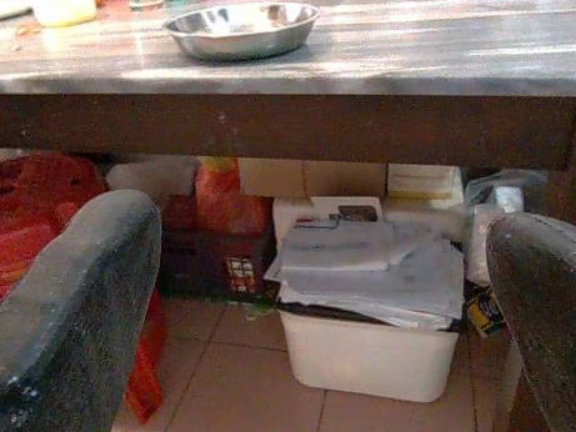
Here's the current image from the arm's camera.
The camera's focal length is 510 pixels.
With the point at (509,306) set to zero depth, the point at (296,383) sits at 0.939 meters.
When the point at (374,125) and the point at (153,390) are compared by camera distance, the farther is the point at (153,390).
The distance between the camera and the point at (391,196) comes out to 1.059 meters.
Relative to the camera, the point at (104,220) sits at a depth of 0.083 meters.
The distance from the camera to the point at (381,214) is 0.988 meters.
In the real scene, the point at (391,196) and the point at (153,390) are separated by 0.610 meters, point to point.
